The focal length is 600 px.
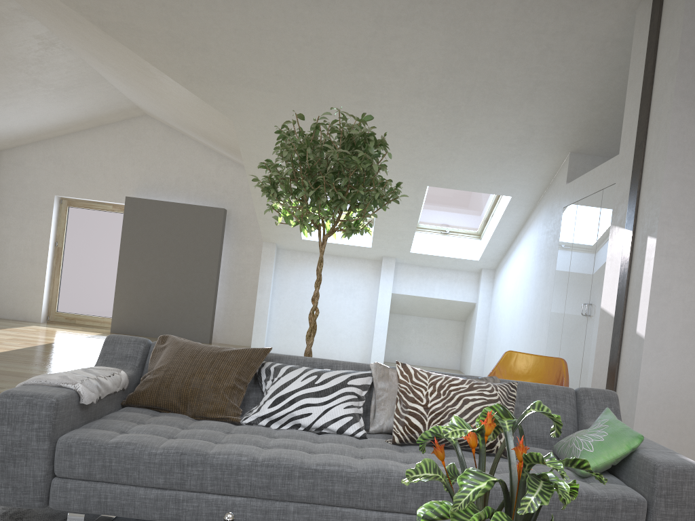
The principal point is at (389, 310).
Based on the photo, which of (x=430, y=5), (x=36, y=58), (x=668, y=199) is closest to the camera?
(x=668, y=199)

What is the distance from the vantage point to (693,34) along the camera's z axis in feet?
13.0

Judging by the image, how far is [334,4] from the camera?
4.98m

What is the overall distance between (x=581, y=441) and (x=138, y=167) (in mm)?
9613

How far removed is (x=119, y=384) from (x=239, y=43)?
13.2 ft

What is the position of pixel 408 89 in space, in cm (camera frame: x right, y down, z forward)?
(19, -214, 584)

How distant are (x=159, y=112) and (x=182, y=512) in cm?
826

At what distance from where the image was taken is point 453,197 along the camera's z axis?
27.1 ft

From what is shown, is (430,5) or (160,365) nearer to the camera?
(160,365)

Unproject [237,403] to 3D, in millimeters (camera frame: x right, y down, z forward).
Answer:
(-665, 407, 2637)

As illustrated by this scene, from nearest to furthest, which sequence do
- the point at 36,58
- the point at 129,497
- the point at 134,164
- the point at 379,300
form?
the point at 129,497
the point at 36,58
the point at 379,300
the point at 134,164

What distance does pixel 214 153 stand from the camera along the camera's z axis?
1019 cm

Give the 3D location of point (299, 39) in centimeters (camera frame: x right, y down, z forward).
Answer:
(-80, -242, 537)

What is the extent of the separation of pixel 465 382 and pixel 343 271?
6.98 meters

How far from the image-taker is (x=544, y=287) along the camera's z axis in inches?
270

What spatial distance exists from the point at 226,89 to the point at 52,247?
5.90m

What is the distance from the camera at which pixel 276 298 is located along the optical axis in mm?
9429

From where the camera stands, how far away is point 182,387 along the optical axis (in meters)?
2.61

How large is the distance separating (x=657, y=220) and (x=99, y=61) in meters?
6.68

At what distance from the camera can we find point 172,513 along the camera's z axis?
2091 mm

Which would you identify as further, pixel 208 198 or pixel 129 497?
pixel 208 198

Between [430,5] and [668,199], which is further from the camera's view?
[430,5]

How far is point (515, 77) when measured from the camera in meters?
5.56
